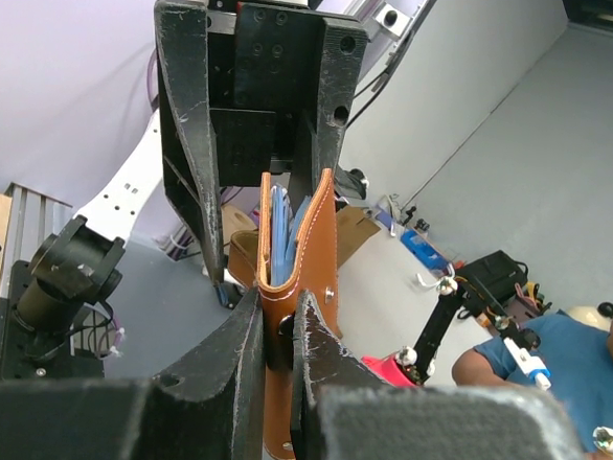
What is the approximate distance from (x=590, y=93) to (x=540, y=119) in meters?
0.332

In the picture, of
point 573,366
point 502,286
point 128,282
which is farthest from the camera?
point 502,286

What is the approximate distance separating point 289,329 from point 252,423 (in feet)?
0.113

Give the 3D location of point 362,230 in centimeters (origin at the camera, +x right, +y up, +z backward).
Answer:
(41.1, -0.4, -300.9)

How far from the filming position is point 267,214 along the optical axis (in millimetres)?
140

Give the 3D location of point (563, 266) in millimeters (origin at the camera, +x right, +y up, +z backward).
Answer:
(1548, -218, -2448)

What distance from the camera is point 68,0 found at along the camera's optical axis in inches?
21.76

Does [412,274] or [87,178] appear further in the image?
[412,274]

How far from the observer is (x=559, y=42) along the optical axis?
3034 millimetres

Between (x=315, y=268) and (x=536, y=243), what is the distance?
2.838 meters

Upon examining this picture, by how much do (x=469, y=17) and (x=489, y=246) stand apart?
1.453m

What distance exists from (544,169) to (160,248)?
107.30 inches

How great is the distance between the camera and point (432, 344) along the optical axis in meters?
0.923

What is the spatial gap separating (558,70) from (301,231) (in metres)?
3.553

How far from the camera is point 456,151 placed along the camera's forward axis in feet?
10.386

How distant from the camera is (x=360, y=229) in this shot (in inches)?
117.96

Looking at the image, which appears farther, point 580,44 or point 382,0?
point 580,44

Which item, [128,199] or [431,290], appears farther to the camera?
[431,290]

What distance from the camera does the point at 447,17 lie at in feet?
7.894

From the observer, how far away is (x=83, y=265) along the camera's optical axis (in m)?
0.431

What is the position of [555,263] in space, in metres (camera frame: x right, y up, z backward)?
(1.519, -0.207, -2.474)

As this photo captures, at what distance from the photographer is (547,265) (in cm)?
249.6

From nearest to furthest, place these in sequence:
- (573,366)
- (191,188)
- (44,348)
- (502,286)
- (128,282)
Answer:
1. (191,188)
2. (44,348)
3. (128,282)
4. (573,366)
5. (502,286)
